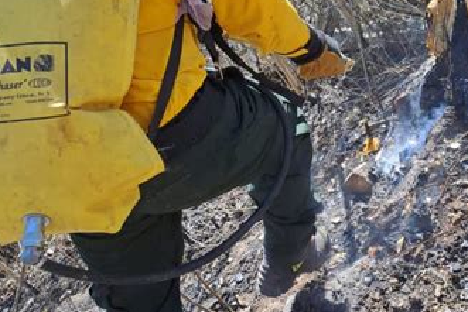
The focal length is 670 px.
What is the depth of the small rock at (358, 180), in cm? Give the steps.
Edges: (362, 163), (362, 196)
Real size: about 14.3 cm
Size in the image = 196 - 163 = 33 px
Depth = focal length * real size / size in the image = 670 * 14.3 / 33 = 290.3 cm
